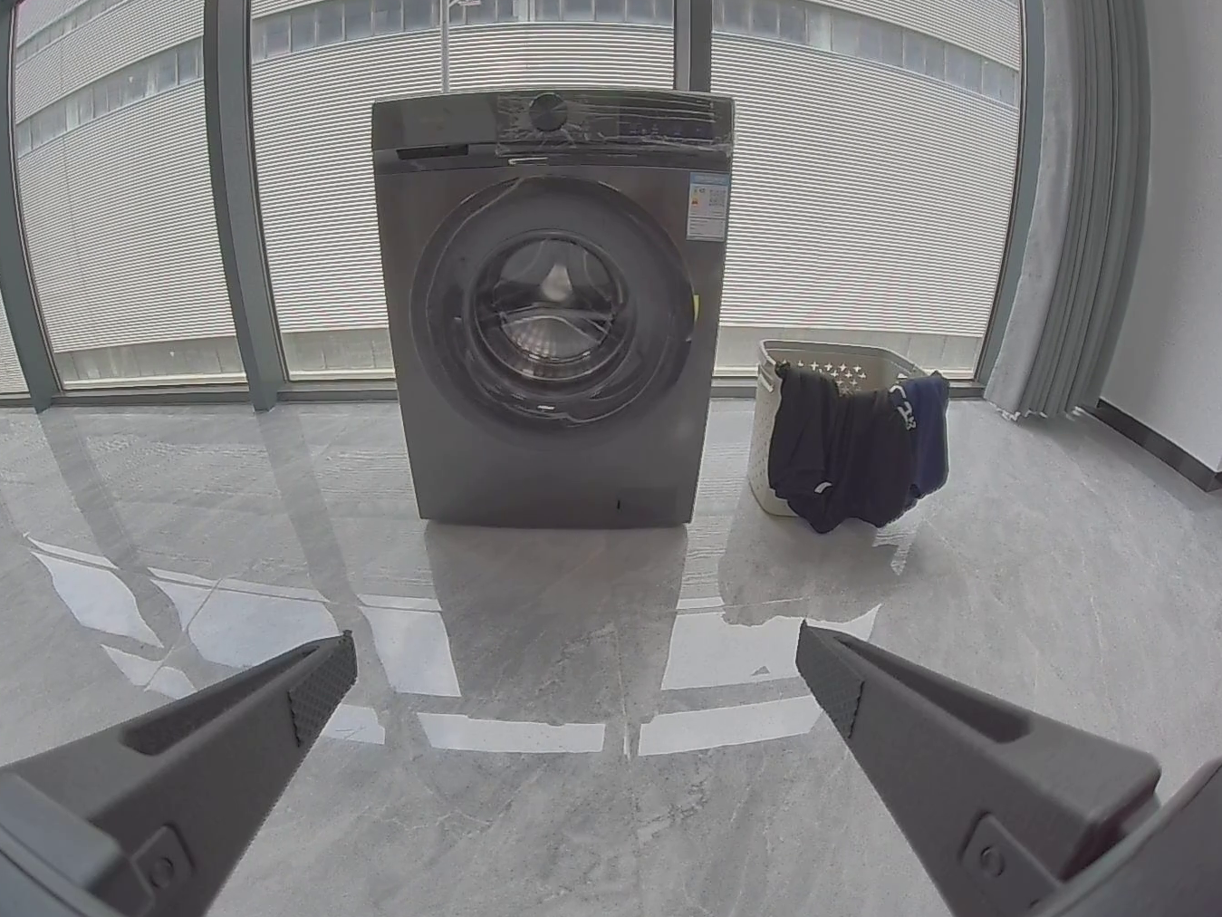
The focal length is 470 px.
Hmm, which would you say is smaller in real life, the black garment at 841,456 or the grey washing machine at 551,228?
black garment
Is the basket at 859,369 sitting left or right of the grey washing machine at 551,228 in the photo?
right
The grey washing machine at 551,228 is fixed in place; which horizontal direction should the navy garment at 925,392 be shifted to reach it?
left
Which direction, right or left, would a robot push the black garment at 841,456 to get it to the grey washing machine at 551,228?
left
Tell me whether the grey washing machine at 551,228 needs to go down or up in the image to reach the black garment at 841,456.
down
